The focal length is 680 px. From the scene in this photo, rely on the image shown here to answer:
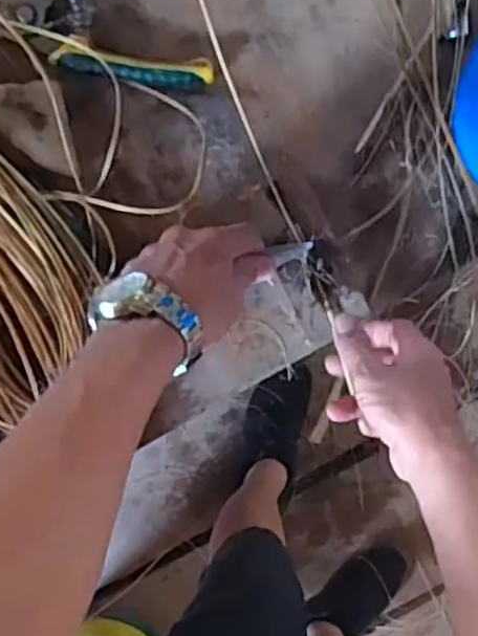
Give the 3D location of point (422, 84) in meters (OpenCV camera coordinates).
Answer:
(0.150, -0.182, 0.557)

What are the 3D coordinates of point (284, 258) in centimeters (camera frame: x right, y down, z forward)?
(3.9, -4.3, 54.6)

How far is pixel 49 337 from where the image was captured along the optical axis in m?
0.518

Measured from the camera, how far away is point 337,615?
1198mm

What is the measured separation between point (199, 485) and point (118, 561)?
19.8cm

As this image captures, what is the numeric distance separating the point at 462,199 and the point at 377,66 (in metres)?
0.125

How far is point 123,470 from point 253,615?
31.5cm

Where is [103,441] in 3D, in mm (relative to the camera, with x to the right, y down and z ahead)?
(-68, 66, 356)

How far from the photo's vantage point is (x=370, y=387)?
0.451 m

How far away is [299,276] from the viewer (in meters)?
0.543

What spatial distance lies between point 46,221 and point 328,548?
35.15 inches

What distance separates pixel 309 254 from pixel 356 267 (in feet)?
0.167

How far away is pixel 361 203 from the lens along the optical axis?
0.565 metres

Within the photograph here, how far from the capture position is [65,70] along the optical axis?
57.6 cm

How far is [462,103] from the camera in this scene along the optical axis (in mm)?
542

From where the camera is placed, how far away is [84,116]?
22.97 inches

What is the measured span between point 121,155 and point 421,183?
242 millimetres

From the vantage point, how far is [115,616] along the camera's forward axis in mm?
1214
